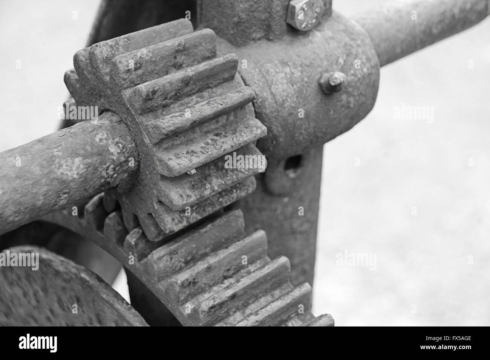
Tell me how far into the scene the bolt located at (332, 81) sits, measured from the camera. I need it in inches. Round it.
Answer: Roughly 26 inches.
